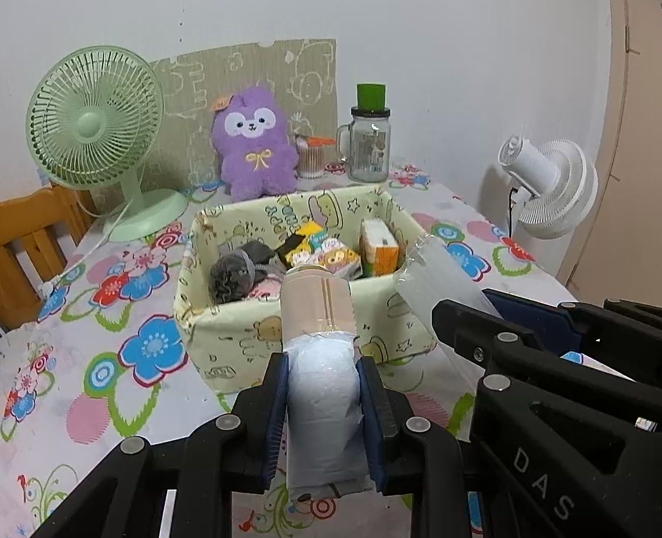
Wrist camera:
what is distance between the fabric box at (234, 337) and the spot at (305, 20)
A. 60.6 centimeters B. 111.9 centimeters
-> A
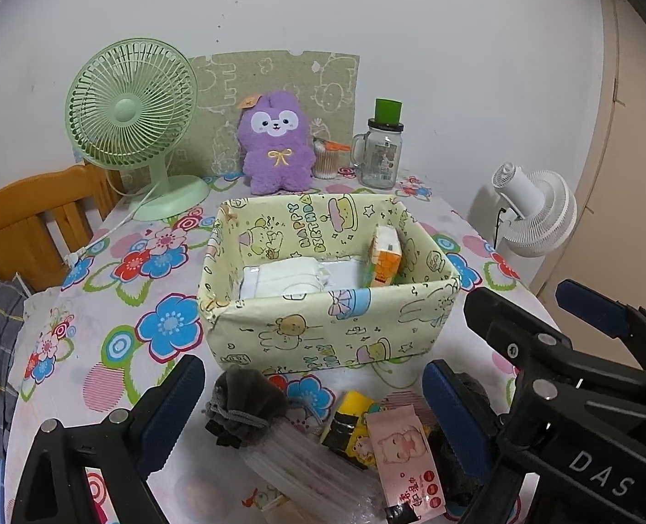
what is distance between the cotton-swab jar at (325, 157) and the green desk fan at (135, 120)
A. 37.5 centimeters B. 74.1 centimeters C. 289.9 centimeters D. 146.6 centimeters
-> A
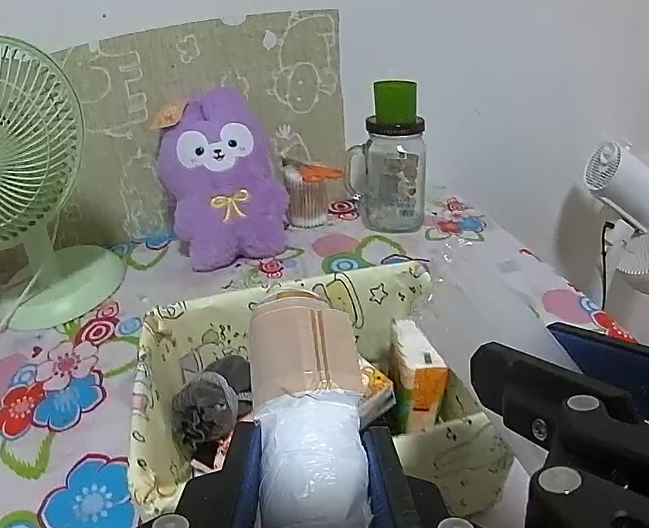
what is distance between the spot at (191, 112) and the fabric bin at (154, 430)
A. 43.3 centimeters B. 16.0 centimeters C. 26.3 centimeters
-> A
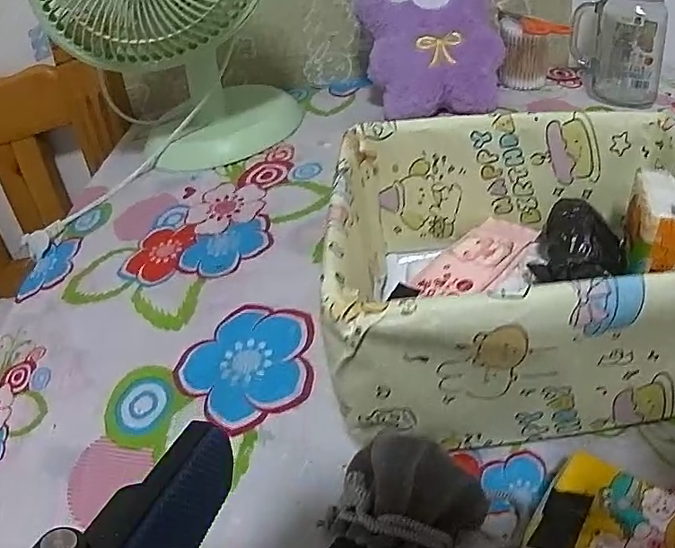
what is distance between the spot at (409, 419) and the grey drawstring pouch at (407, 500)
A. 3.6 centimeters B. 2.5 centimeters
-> A
